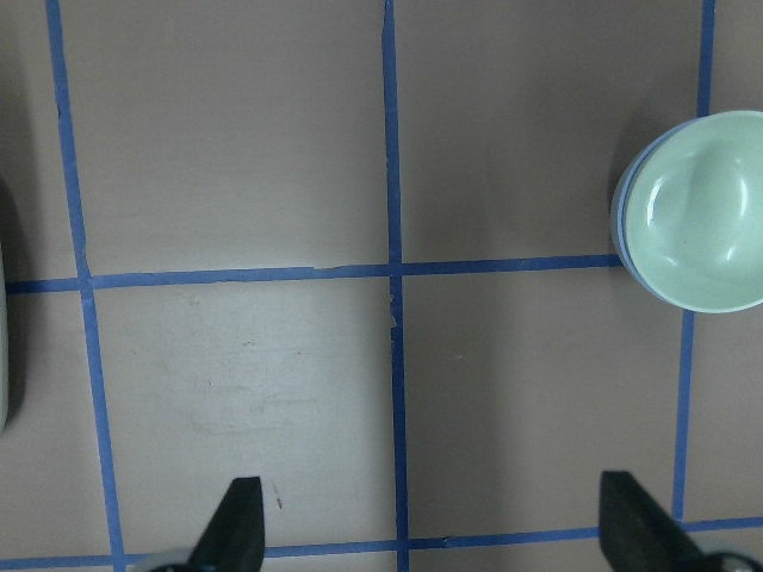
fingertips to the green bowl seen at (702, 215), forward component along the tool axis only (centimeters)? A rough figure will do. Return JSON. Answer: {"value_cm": 28}
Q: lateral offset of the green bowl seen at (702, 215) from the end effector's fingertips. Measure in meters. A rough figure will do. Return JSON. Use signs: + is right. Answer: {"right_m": 0.23}
